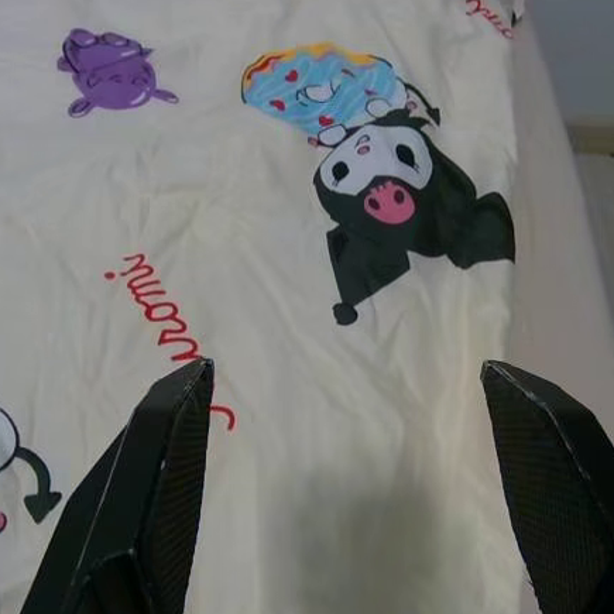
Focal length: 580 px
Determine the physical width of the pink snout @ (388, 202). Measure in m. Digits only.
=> 0.040
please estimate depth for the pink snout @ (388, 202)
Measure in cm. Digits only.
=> 45.3
